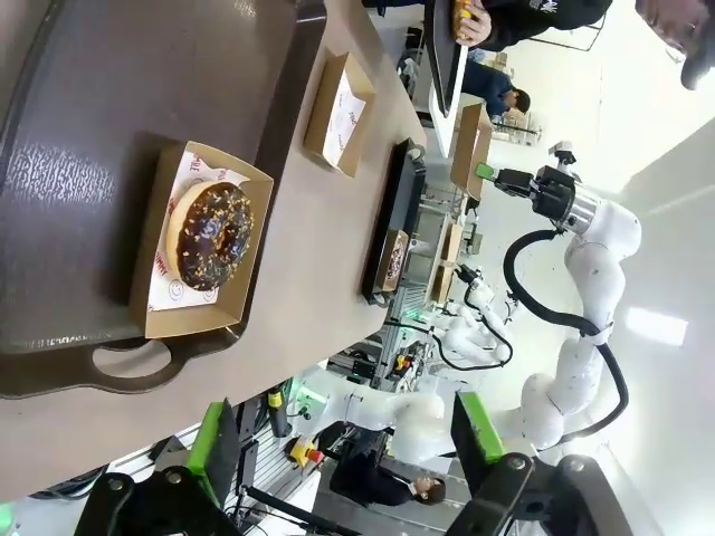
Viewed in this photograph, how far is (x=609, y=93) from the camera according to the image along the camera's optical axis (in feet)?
12.198

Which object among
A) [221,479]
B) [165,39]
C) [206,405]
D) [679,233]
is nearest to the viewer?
[221,479]

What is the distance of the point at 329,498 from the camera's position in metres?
3.709

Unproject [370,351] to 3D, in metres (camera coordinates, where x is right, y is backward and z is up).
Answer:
(0.085, -2.615, -0.514)

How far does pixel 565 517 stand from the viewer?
0.269 feet

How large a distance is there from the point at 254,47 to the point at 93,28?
18.0cm

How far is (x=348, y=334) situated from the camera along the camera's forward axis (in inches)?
34.51

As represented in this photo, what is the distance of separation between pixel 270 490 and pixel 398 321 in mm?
1615

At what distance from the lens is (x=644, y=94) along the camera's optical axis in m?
3.319

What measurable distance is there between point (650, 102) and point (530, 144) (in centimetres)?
156.2

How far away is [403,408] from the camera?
3.351ft

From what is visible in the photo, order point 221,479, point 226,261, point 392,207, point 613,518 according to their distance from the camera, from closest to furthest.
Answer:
point 613,518, point 221,479, point 226,261, point 392,207

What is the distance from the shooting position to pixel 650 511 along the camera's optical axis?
1.773 m

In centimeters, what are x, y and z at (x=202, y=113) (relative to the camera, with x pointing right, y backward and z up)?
(-12.8, -30.1, 13.2)

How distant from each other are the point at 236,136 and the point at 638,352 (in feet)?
11.454

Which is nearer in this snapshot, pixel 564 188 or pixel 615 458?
pixel 564 188

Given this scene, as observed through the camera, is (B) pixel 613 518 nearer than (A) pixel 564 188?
Yes

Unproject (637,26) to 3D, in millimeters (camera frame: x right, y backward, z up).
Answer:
(3298, -3272, 2905)

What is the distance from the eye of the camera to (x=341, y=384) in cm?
107.2

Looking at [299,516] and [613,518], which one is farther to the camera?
[299,516]

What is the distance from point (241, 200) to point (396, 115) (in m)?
0.579

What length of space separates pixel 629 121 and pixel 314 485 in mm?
4675

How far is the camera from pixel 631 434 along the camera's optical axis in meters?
2.417
